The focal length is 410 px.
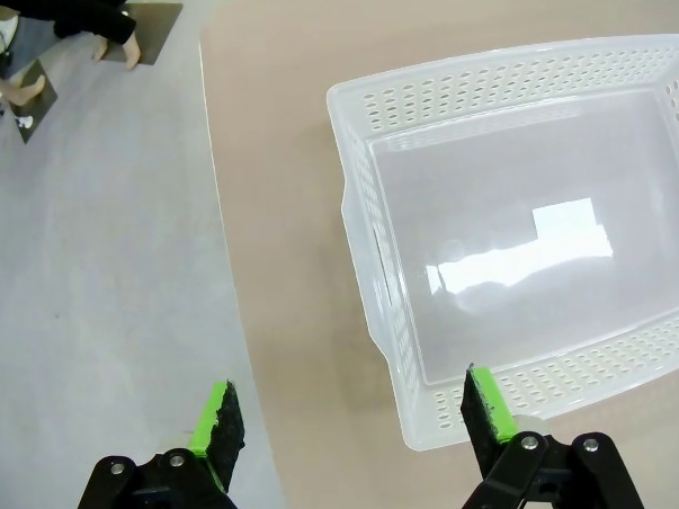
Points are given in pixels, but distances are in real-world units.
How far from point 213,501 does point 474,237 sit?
238mm

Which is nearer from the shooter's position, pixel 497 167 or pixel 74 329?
pixel 497 167

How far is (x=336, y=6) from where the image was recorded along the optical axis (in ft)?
0.960

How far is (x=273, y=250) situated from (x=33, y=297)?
1599mm

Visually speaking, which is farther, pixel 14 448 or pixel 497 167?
pixel 14 448

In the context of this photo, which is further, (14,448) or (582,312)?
(14,448)

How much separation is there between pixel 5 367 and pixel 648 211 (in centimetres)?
218.2

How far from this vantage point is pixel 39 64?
4.515 ft

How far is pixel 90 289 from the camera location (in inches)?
50.24

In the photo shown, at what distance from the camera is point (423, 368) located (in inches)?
10.98

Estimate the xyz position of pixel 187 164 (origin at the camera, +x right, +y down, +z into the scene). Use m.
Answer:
(-0.481, -0.285, 1.213)

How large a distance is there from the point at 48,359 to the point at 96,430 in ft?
1.152

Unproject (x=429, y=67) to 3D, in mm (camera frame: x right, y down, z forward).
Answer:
(50, -105, 208)

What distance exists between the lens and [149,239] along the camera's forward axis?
1233mm

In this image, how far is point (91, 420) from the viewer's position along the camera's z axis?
1.279 metres

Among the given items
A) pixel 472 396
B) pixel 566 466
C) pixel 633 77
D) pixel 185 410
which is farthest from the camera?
pixel 185 410

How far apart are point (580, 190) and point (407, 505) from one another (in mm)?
275

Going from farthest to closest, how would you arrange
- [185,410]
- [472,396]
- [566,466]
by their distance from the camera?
1. [185,410]
2. [472,396]
3. [566,466]

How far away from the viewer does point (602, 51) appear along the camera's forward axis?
19.9cm

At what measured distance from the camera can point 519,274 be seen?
0.270m

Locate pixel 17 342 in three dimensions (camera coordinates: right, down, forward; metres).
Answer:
(-1.406, 0.379, 1.356)

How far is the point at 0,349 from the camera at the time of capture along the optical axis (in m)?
1.383

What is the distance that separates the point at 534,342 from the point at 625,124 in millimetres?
188
